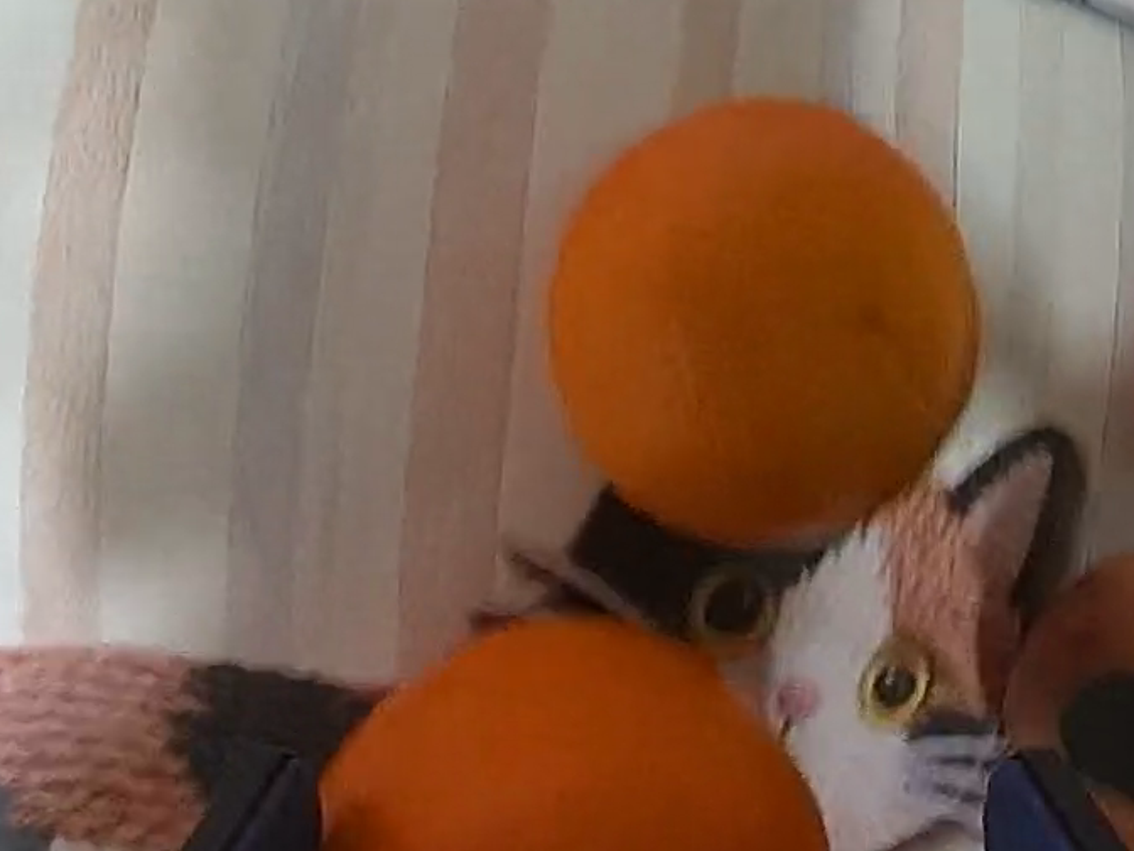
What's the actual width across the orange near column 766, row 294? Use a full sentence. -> From the image, the width of the orange near column 766, row 294 is estimated at 6.1 centimetres.
